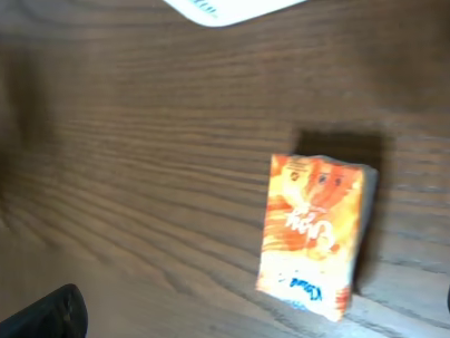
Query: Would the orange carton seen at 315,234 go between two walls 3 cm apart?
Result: No
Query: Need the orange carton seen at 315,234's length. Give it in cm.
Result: 7.3 cm
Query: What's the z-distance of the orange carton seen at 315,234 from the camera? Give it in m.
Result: 0.173 m
